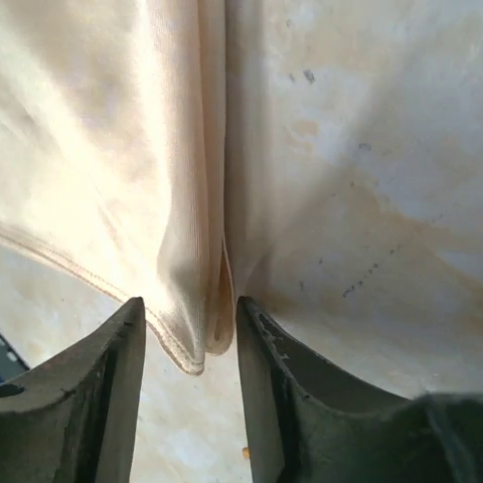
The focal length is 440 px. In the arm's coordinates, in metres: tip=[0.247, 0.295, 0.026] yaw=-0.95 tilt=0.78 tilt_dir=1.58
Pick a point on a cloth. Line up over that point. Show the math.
Cloth: pixel (61, 96)
Where the gripper would land: (191, 304)
Error right in the picture ≈ -0.068 m
Error up in the picture ≈ 0.062 m
Picture right, in the arm's axes = (cos(yaw), sin(yaw)) = (cos(-0.95), sin(-0.95)) = (0.582, -0.813)
Picture up, in the arm's axes = (-sin(yaw), cos(yaw)) = (0.813, 0.582)
Move = error right * picture right + error up * picture up = -0.068 * (0.582, -0.813) + 0.062 * (0.813, 0.582) = (0.011, 0.091) m
Goal = tip + move = (0.247, 0.295) + (0.011, 0.091) = (0.258, 0.386) m
Length of the move = sqrt(0.011^2 + 0.091^2) = 0.092 m
Lined up before moving (within 0.02 m)? 0.092 >= 0.02, so no
